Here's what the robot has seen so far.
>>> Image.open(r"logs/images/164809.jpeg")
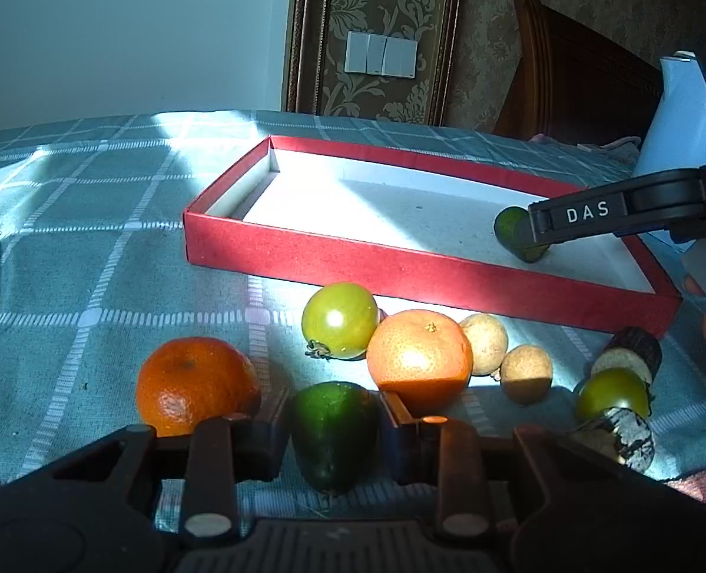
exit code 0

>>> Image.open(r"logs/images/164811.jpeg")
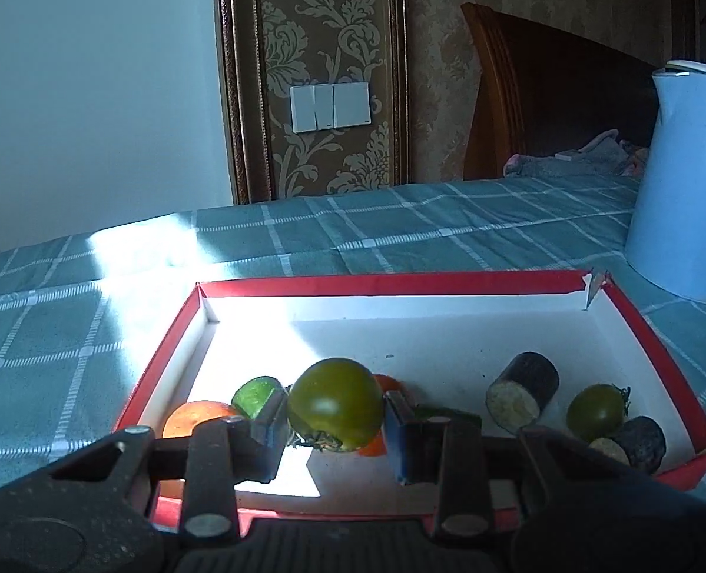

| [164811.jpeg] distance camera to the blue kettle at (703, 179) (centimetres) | 31 |
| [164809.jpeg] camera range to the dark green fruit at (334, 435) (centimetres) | 13 |
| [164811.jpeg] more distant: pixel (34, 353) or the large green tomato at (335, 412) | pixel (34, 353) |
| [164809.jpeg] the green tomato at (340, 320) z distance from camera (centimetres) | 18 |
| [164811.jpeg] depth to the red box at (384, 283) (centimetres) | 32 |
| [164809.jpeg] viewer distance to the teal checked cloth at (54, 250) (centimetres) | 25 |
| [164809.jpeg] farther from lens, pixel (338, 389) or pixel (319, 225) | pixel (319, 225) |
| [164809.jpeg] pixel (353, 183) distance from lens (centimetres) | 39 |
